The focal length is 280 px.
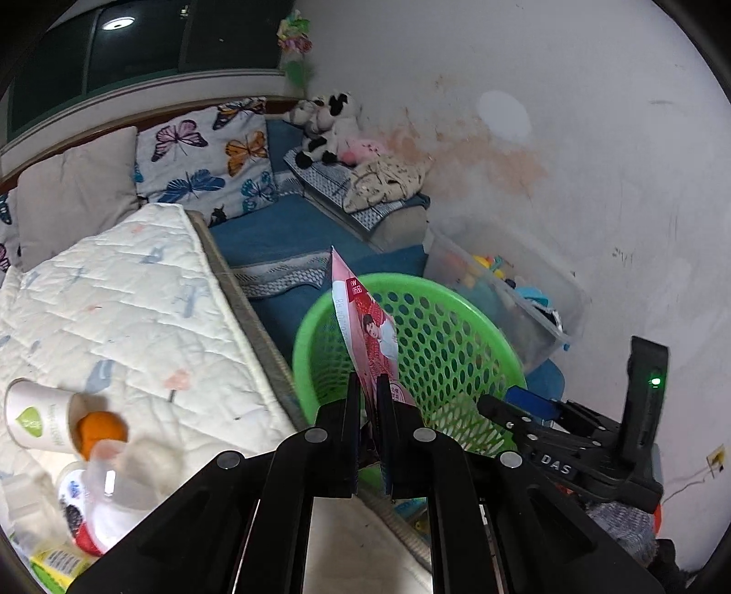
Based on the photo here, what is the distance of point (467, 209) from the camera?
2.899ft

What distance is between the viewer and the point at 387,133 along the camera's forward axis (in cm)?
99.9

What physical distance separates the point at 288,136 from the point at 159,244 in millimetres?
1040

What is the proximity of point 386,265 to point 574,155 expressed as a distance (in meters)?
0.71

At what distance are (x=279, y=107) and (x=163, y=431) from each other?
1.40 metres

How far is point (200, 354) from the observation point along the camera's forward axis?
234mm

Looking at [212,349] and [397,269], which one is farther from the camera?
[397,269]

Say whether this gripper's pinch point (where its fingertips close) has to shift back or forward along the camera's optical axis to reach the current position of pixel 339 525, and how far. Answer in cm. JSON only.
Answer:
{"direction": "forward", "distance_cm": 2.9}

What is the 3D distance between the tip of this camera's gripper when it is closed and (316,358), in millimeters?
154

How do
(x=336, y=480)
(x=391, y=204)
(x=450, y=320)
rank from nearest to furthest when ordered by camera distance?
1. (x=336, y=480)
2. (x=450, y=320)
3. (x=391, y=204)

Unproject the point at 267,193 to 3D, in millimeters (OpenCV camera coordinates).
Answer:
(-416, -499, 1075)

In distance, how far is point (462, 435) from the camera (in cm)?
35.9

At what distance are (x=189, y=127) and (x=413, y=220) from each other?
0.92 metres

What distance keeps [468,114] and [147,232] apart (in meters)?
0.95

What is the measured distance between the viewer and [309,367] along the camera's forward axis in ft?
0.80

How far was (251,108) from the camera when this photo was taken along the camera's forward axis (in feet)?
2.77

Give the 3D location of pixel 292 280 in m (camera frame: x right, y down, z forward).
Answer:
(-0.202, -0.085, 0.769)

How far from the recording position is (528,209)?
712mm

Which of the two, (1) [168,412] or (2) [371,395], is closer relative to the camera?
(2) [371,395]

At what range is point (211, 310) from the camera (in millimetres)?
273

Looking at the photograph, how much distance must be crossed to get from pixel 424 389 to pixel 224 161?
102.9cm

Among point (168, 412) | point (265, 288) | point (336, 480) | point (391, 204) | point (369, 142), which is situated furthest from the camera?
point (369, 142)

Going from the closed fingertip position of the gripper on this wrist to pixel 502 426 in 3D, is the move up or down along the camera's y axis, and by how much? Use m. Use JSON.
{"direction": "down", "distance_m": 0.051}

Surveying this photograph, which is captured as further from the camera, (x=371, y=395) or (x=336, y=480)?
(x=371, y=395)

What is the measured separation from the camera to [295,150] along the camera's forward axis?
1.12 metres

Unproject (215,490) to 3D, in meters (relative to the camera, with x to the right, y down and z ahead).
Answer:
(-0.037, 0.045, 0.053)

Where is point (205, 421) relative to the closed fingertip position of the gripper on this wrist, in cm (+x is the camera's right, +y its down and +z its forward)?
(-13.0, 5.6, 6.1)
